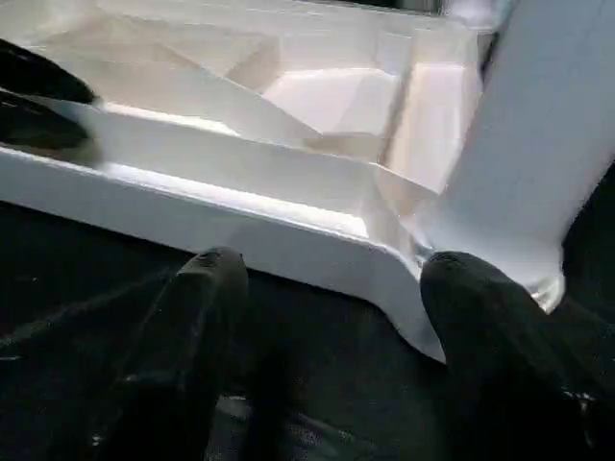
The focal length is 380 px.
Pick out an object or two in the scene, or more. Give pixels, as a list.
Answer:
- black sheet (97, 289)
- leg (539, 163)

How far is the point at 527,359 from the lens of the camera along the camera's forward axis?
0.066 m

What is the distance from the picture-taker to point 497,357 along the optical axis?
0.240ft

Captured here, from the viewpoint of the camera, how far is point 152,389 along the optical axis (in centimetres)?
5.8
